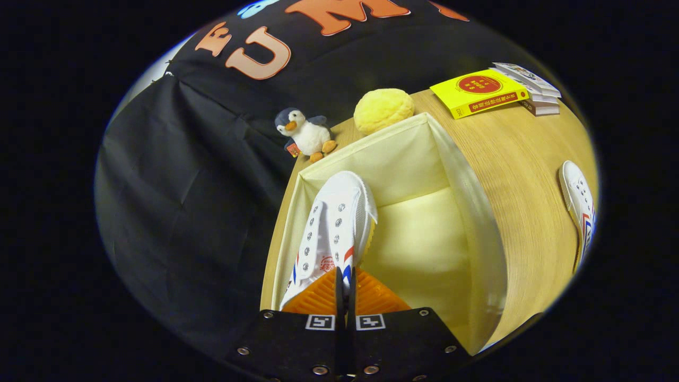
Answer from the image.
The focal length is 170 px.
- Taking pixel (389, 200) as the reference, how far behind it is pixel (310, 101) in depth?
A) 35.9 cm B) 57.5 cm C) 22.4 cm
- A)
- What's the distance to the small plush penguin at (305, 135) from the camera position?
A) 32.6 cm B) 51.1 cm
- B)
- Guess how far pixel (235, 280) is from the lens.
A) 24.4 cm B) 61.6 cm C) 38.8 cm
- B)
- how far away is pixel (310, 101) from the small plush penguin at (305, 135)
A) 18.8 cm B) 11.8 cm C) 29.9 cm
- C)
- Pixel (357, 246) or pixel (253, 92): which one is farther away from the camera?
A) pixel (253, 92) B) pixel (357, 246)
- A)
- what depth is pixel (224, 301) at
A) 72.6 cm B) 51.2 cm
- B)
- So how far away from us is pixel (263, 295) in this picture?
A) 67.1 cm B) 37.2 cm
- B)
- what's the real distance pixel (224, 301) to pixel (357, 246)
A) 42.3 cm B) 85.3 cm
- B)
